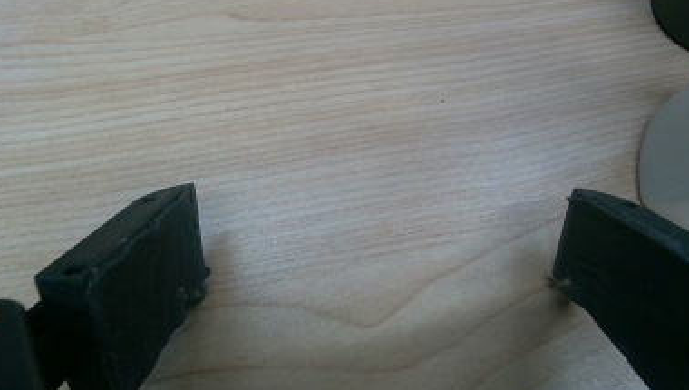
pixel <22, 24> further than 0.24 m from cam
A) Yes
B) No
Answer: B
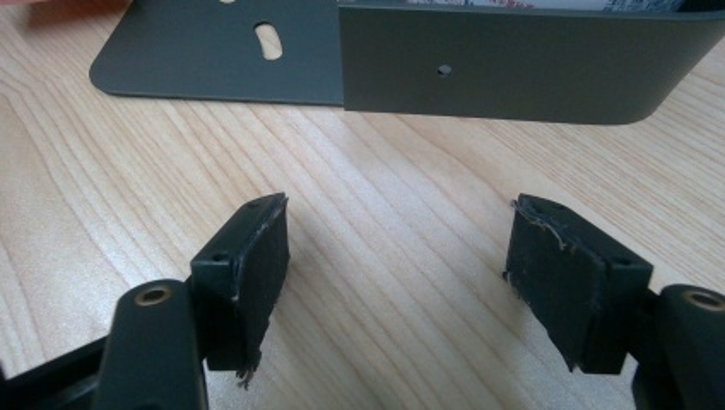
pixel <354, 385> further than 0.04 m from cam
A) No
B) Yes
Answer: B
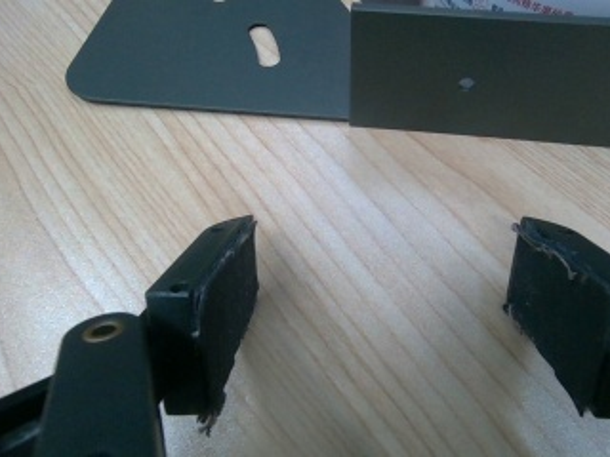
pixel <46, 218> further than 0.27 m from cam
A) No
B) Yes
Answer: A
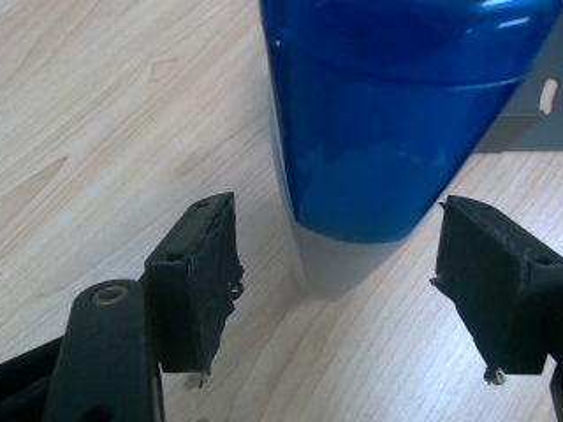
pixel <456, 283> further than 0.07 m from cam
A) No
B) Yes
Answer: B
